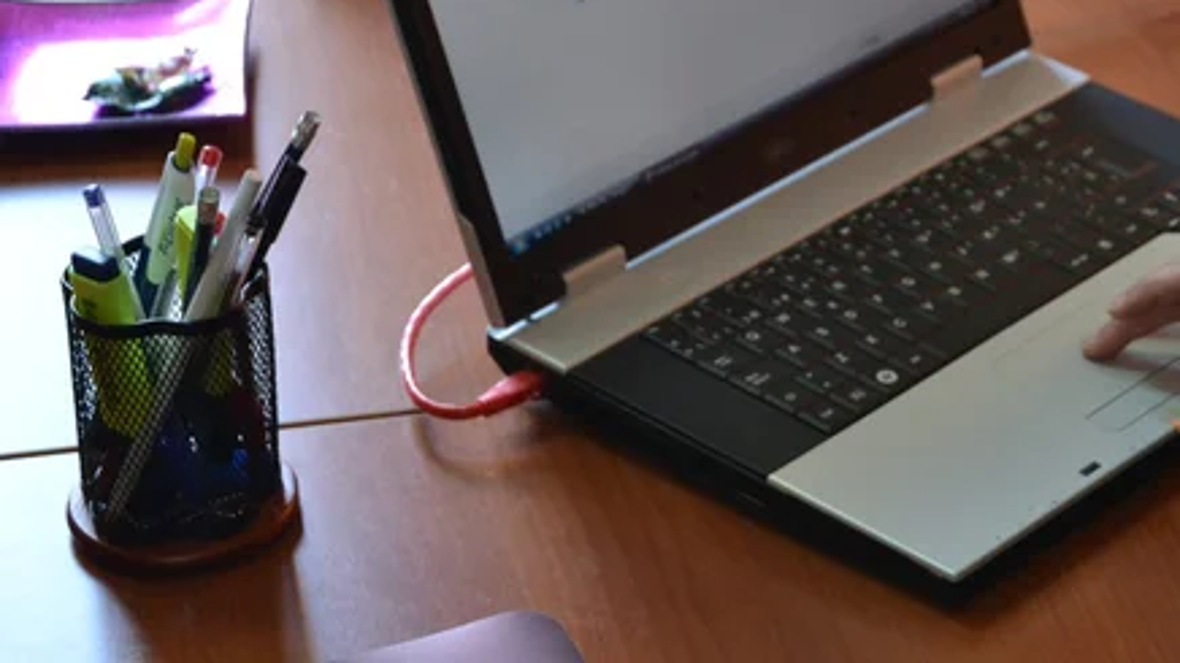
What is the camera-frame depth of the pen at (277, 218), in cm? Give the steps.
Edge pixels: (300, 164), (248, 277)
Physical size parallel to the image plane ~ 4.9 cm
Apparent size = sqrt((300 - 248)**2 + (277 - 164)**2) = 124 px
Focal length ~ 3930 px
Distance from the camera = focal length * physical size / apparent size = 3930 * 4.9 / 124 = 155.3 cm
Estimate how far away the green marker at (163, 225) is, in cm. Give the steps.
Edge pixels: (193, 135), (143, 307)
Physical size parallel to the image plane ~ 7.2 cm
Apparent size = sqrt((193 - 143)**2 + (307 - 135)**2) = 179 px
Distance from the camera = focal length * physical size / apparent size = 3930 * 7.2 / 179 = 158.1 cm
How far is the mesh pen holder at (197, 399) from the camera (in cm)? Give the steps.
Edge pixels: (66, 266), (250, 541)
Physical size parallel to the image plane ~ 13.1 cm
Apparent size = sqrt((250 - 66)**2 + (541 - 266)**2) = 331 px
Distance from the camera = focal length * physical size / apparent size = 3930 * 13.1 / 331 = 155.5 cm
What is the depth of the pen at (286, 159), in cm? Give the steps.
Edge pixels: (315, 111), (257, 219)
Physical size parallel to the image plane ~ 4.9 cm
Apparent size = sqrt((315 - 257)**2 + (219 - 111)**2) = 123 px
Distance from the camera = focal length * physical size / apparent size = 3930 * 4.9 / 123 = 156.6 cm
